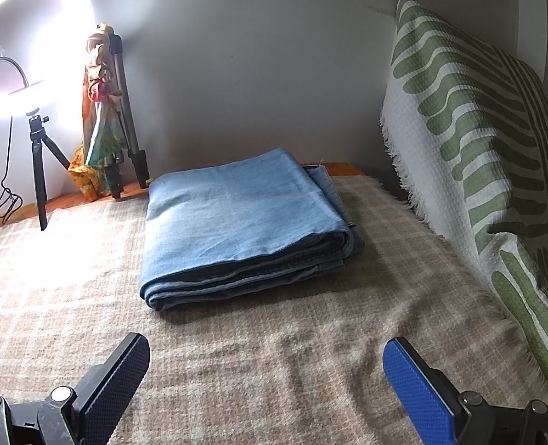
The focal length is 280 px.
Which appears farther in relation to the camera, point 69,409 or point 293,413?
point 293,413

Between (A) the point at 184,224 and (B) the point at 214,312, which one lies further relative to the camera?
(A) the point at 184,224

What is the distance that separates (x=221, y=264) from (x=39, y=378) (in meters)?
0.219

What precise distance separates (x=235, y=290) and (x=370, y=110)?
0.489 meters

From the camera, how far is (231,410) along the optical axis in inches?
7.00

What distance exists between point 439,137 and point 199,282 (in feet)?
1.443

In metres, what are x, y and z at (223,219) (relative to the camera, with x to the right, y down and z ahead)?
(-0.060, -0.004, 0.337)

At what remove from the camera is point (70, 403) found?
5.3cm

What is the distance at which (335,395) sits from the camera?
190 millimetres

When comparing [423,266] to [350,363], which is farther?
[423,266]

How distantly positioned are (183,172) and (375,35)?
1.533 ft

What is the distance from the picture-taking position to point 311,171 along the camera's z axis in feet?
1.402

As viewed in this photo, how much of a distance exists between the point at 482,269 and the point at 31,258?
26.39 inches

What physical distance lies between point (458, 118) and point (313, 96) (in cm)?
27.4

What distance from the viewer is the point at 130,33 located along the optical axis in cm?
36.4

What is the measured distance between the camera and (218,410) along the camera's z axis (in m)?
0.176

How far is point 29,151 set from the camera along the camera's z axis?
38.0 cm

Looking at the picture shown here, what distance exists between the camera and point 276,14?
1.353 ft

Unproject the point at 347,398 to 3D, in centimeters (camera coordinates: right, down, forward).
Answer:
(6.0, 13.6, 18.7)

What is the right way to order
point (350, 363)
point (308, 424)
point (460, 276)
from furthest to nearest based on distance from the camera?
point (460, 276) > point (350, 363) > point (308, 424)

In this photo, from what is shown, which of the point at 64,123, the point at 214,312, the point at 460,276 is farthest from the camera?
the point at 64,123

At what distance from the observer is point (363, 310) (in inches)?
10.54

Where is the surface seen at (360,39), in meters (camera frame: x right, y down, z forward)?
(0.174, -0.371, 0.466)
